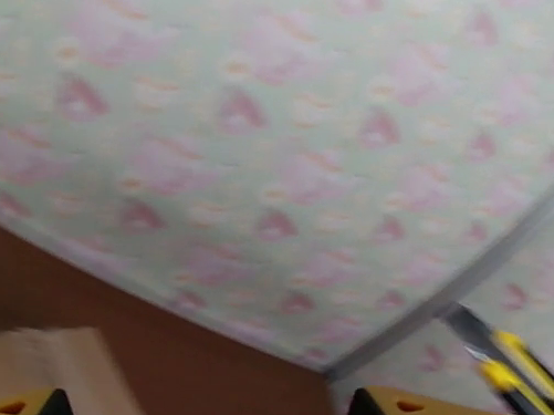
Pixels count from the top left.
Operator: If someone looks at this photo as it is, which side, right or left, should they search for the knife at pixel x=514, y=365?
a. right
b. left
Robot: a
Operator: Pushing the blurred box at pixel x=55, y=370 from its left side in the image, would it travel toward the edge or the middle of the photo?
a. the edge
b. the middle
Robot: b
